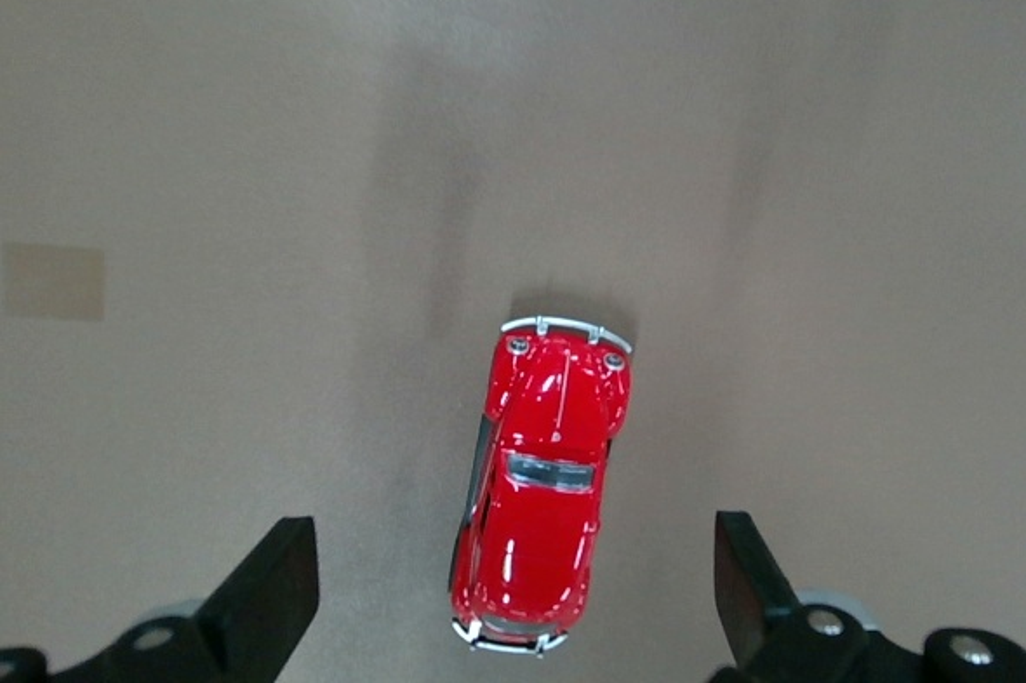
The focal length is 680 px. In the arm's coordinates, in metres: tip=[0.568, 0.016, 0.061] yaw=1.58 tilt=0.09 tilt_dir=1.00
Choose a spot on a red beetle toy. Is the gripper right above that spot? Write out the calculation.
Red beetle toy: at (538, 506)
Going straight down, the gripper lands at: (518, 473)
Gap right in the image: about 0.006 m
Gap up in the image: about -0.010 m
Image right, in the arm's axes = (cos(yaw), sin(yaw)) = (cos(1.58), sin(1.58)) = (-0.009, 1.000)
Image up, in the arm's axes = (-sin(yaw), cos(yaw)) = (-1.000, -0.009)
Move = gap right * image right + gap up * image up = 0.006 * (-0.009, 1.000) + (-0.010) * (-1.000, -0.009) = (0.010, 0.006) m
New position = tip + move = (0.568, 0.016) + (0.010, 0.006) = (0.578, 0.022) m
Length of the move = sqrt(0.010^2 + 0.006^2) = 0.012 m
Lined up (within 0.02 m)? 0.012 < 0.02, so yes
